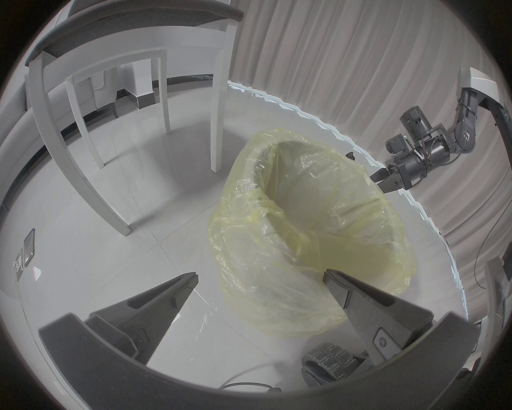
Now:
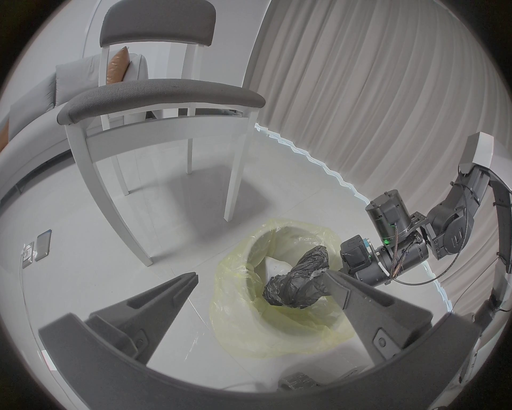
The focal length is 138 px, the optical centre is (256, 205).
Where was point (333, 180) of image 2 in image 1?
[328, 133]
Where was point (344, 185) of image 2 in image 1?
[341, 138]
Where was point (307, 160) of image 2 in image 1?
[298, 115]
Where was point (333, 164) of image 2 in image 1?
[327, 118]
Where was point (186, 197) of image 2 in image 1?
[166, 155]
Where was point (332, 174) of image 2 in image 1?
[326, 128]
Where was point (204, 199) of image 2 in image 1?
[187, 154]
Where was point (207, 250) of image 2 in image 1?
[194, 205]
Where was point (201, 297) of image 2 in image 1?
[191, 262]
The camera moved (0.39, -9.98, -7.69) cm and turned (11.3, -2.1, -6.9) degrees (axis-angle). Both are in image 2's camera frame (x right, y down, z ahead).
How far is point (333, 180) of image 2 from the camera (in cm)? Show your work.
In image 1: (328, 133)
Lens distortion: too large to triangulate
Depth ≈ 119.0 cm
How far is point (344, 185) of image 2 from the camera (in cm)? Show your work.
In image 1: (341, 138)
Lens distortion: too large to triangulate
Depth ≈ 120.2 cm
